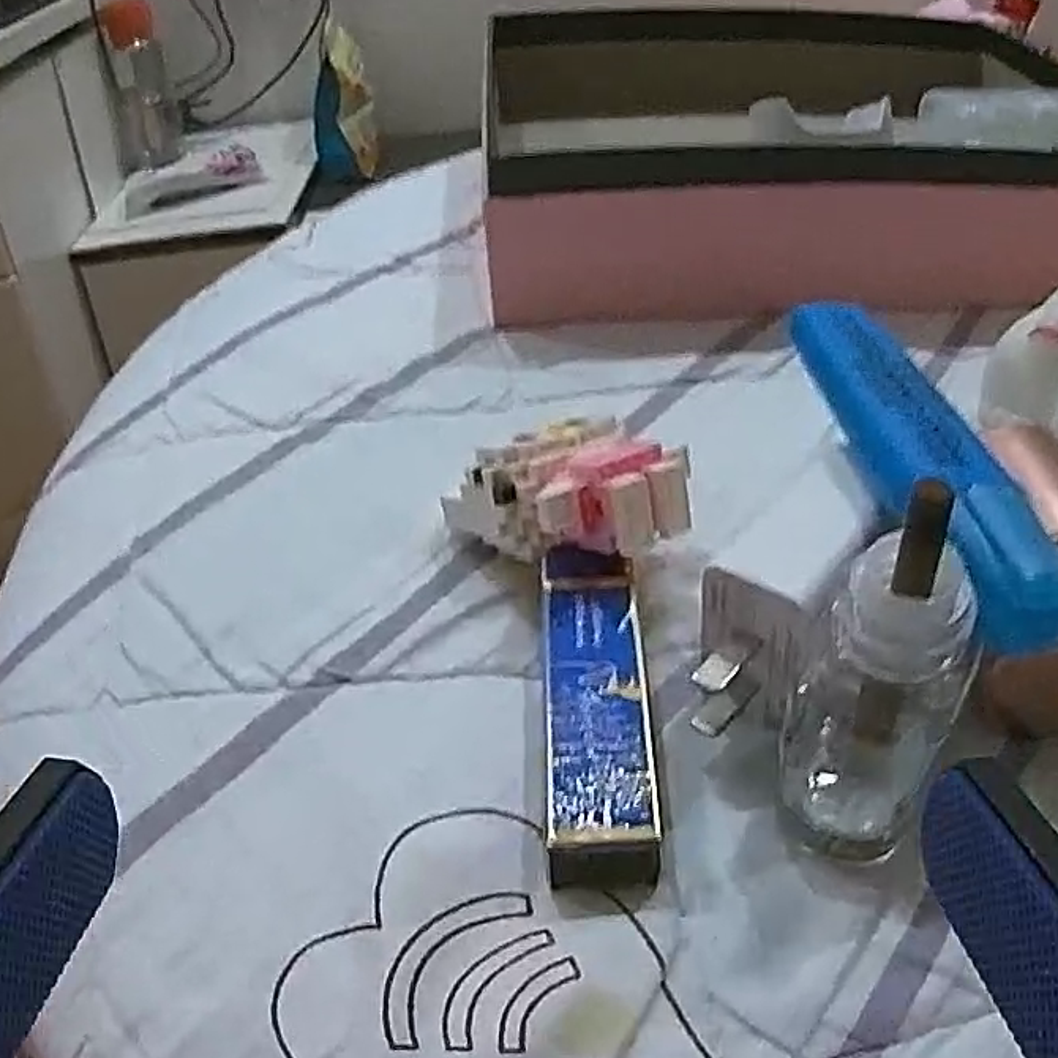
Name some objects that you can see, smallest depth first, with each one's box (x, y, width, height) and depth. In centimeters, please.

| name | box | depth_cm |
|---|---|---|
| clear glass bottle | [780, 482, 199, 379] | 14.8 |
| white power adapter | [688, 453, 192, 283] | 16.4 |
| pink block toy | [442, 418, 248, 144] | 20.1 |

